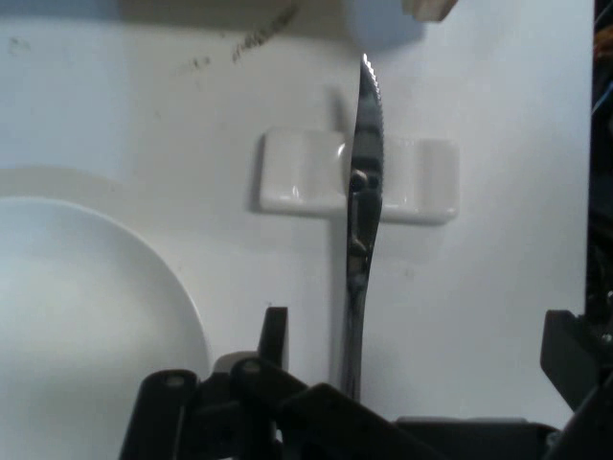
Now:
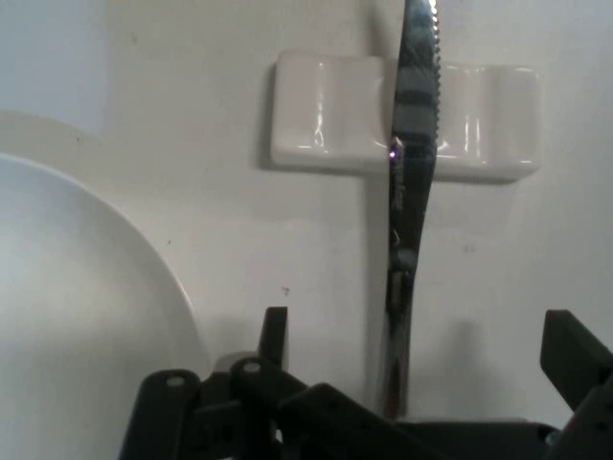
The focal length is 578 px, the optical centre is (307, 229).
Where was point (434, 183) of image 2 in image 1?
[381, 224]
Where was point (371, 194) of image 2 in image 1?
[335, 232]
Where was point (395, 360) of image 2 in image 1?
[352, 359]
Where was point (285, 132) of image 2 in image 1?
[271, 186]
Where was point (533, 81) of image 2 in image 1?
[453, 152]
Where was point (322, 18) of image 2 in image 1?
[299, 102]
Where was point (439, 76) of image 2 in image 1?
[383, 147]
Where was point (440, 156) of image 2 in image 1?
[386, 205]
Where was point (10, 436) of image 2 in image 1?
[55, 417]
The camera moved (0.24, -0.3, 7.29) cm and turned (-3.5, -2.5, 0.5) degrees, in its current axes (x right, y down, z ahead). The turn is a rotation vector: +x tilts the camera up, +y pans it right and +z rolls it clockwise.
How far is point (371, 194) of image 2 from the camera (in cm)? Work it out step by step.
In image 1: (335, 232)
Lens distortion: small
Without the rotation = (335, 232) rotated by (3.5, 2.5, -0.5) degrees = (360, 196)
Shift in x = 360 − 371 = -11 px
Pixels from centre = 360 − 307 = 53 px
Depth = (focal length × move right − pixels from centre × move ahead) / shift = (578 × 0.24 − 53 × 7.29) / (-11) = (138.72 − 386.37) / (-11) = -247.65 / (-11) = 22.5 cm
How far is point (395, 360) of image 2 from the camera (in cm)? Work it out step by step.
In image 1: (352, 359)
Lens distortion: small
Without the rotation = (352, 359) rotated by (3.5, 2.5, -0.5) degrees = (378, 322)
Shift in y = 322 − 360 = -38 px
Pixels from centre = 322 − 229 = 93 px
Depth = (focal length × move down − pixels from centre × move ahead) / shift = (578 × (-0.3) − 93 × 7.29) / (-38) = (-173.4 − 677.97) / (-38) = -851.37 / (-38) = 22.4 cm
